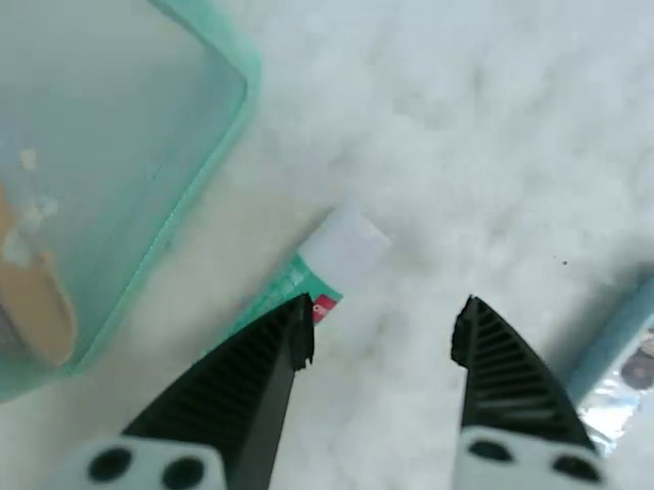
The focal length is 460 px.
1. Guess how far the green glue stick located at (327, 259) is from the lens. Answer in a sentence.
I'd estimate 5.8 inches.
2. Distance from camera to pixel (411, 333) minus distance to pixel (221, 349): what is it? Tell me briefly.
Roughly 1.5 inches.
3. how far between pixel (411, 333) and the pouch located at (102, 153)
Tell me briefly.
Looks like 4.7 inches.
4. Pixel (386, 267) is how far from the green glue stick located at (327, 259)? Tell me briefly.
Best guess: 0.8 inches.
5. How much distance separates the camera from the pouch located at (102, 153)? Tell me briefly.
Close to 6.2 inches.
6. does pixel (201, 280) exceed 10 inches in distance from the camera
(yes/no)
no
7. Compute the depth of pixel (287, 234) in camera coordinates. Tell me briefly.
About 6.0 inches.
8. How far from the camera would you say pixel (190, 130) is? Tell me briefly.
Close to 6.1 inches.
